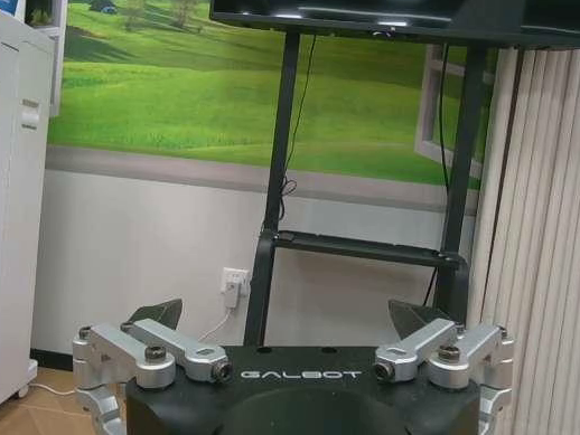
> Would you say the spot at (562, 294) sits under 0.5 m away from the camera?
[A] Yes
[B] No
[B] No
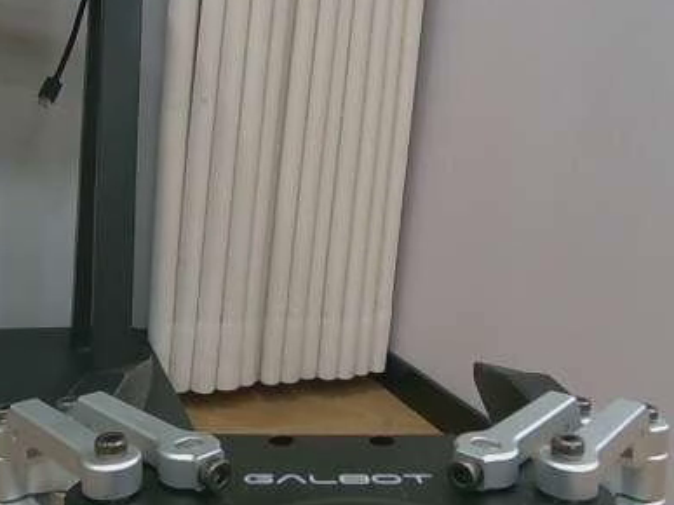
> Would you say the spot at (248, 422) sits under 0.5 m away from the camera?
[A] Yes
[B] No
[B] No
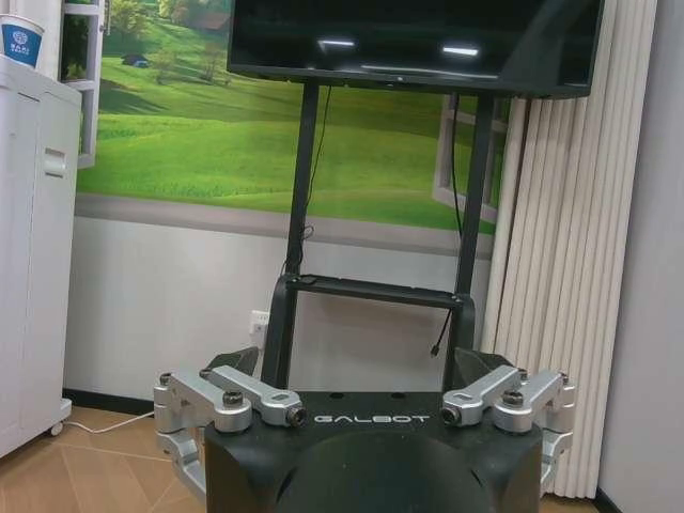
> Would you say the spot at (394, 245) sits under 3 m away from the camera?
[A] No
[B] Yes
[B] Yes
